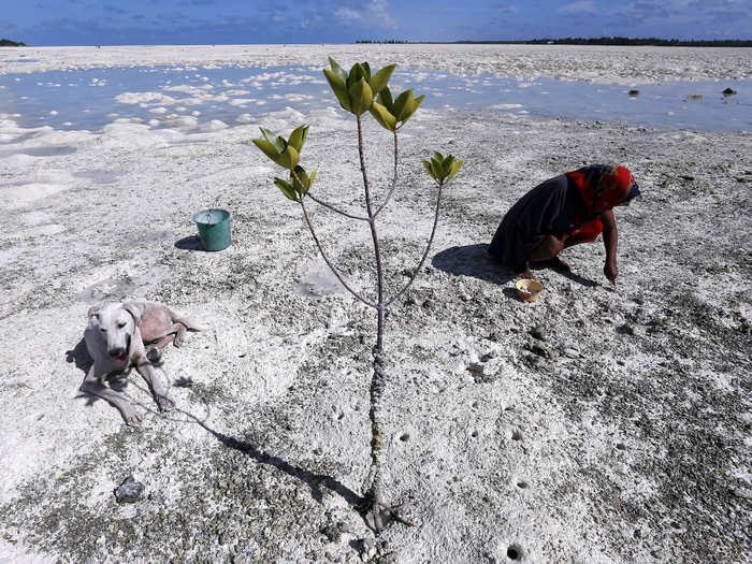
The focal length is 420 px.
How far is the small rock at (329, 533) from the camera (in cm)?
232.0
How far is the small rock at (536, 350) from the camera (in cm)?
364.1
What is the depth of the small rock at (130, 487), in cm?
250.6
